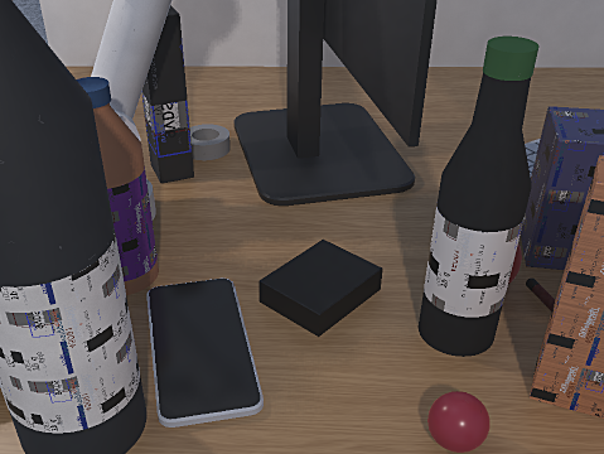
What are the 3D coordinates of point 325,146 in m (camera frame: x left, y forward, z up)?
(-0.027, 0.815, 0.091)

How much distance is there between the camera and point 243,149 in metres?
0.812

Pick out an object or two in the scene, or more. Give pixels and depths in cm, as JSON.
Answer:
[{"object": "monitor", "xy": [373, 28], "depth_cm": 57.6}, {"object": "phone", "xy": [201, 353], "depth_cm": 52.6}, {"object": "bottle", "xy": [481, 208], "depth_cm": 46.9}]

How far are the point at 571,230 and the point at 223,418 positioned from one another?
0.342m

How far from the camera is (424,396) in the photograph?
50.5cm

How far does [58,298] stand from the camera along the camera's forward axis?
367 mm

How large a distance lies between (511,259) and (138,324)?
0.295 meters

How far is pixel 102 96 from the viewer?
52.2cm

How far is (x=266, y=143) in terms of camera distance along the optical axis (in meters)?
0.822

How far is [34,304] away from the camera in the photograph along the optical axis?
1.192ft

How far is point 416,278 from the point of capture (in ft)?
2.048

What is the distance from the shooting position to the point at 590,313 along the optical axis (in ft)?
1.481

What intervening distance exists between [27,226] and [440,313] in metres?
0.312

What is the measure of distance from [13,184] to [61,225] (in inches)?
1.30

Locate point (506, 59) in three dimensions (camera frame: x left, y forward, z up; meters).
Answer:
(-0.121, 0.431, 0.099)
